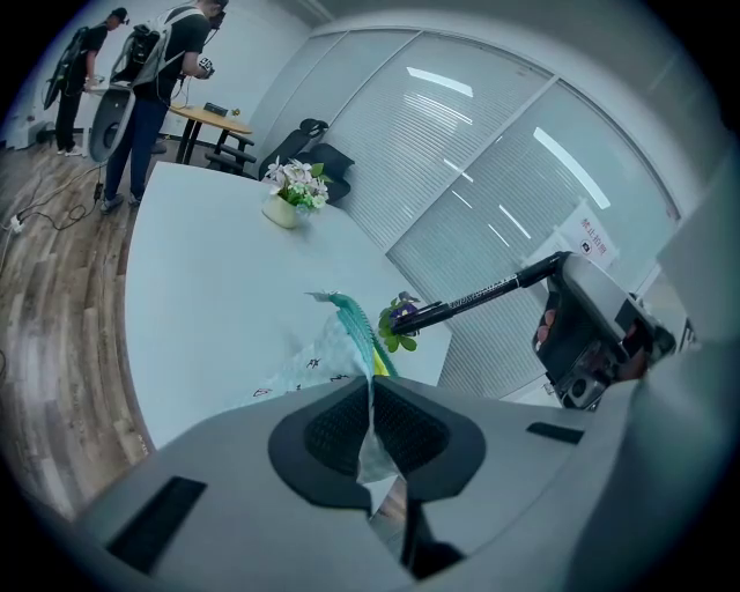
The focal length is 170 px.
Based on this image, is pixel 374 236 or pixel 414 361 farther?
pixel 374 236

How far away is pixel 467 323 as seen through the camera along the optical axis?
0.831 metres

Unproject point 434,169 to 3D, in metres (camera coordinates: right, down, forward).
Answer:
(0.358, -0.676, 0.802)

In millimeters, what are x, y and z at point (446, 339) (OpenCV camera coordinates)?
(370, 218, 769)

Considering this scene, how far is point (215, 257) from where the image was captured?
27.8cm

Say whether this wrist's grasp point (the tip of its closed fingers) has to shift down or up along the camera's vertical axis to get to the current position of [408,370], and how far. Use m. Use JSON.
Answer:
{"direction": "down", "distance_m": 0.155}

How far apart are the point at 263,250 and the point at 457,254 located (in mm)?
840

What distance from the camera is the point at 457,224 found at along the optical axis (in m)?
0.802

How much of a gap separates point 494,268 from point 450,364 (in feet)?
1.841

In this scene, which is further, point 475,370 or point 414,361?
point 475,370

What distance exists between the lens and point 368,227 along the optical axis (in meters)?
1.025

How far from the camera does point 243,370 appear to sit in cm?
20.4

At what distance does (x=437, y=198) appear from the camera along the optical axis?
0.822m

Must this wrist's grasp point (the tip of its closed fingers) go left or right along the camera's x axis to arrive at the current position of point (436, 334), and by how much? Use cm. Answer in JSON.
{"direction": "right", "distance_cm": 28.8}

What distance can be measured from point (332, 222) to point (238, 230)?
0.500 m

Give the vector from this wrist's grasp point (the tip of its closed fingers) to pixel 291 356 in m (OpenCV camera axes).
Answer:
(-0.136, 0.053, 0.160)

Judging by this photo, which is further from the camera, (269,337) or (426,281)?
(426,281)

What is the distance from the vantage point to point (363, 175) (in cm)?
99.8

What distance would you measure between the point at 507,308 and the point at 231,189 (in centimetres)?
124.6

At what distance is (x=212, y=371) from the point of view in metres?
0.173

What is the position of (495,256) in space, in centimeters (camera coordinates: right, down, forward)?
(61.7, -18.1, 73.1)

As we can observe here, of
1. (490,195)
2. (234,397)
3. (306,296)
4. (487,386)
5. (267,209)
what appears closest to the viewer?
(234,397)

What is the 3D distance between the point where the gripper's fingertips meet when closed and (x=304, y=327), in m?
0.255

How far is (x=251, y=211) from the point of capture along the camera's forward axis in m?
0.446

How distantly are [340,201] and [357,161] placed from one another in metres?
0.302

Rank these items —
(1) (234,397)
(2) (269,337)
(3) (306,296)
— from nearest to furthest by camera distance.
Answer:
1. (1) (234,397)
2. (2) (269,337)
3. (3) (306,296)

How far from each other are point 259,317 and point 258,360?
0.257ft
